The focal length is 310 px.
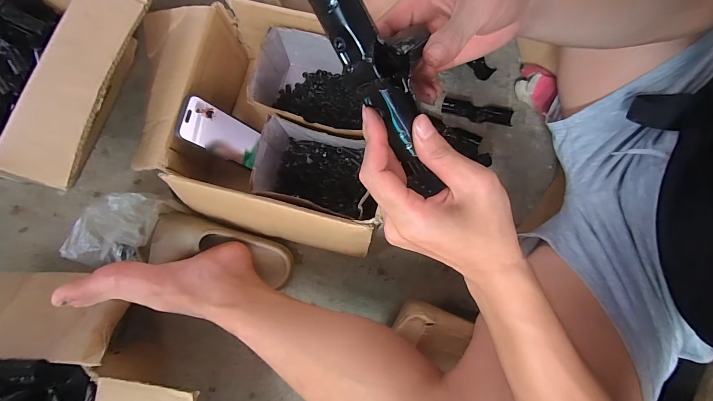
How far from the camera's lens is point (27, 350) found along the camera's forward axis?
387mm

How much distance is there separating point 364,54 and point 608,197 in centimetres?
39.3

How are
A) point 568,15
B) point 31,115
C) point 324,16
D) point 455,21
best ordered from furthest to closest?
point 31,115
point 568,15
point 455,21
point 324,16

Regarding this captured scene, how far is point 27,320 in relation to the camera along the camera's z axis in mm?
419

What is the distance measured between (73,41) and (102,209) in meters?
0.25

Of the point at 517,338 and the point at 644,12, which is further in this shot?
the point at 644,12

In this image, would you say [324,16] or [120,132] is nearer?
[324,16]

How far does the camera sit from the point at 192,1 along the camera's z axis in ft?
2.11

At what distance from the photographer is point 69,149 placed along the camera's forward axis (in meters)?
0.41

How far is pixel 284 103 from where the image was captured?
56.5 cm

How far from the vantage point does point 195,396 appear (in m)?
0.35

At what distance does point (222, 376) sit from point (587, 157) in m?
0.65

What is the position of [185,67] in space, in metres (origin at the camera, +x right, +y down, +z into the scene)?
(-0.257, -0.200, 0.467)

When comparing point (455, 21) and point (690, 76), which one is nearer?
point (455, 21)

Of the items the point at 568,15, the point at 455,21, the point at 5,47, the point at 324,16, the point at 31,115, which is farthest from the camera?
the point at 5,47

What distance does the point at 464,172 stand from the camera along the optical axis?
207 mm

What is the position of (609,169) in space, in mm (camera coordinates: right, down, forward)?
(336, -41, 414)

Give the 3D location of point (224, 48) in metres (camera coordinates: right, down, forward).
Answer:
(-0.220, -0.253, 0.517)

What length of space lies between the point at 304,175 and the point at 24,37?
53.5 centimetres

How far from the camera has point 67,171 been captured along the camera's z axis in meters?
0.41

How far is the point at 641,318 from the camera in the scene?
33.2 centimetres

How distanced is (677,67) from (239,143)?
610 mm

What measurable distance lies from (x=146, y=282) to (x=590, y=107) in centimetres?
64.5
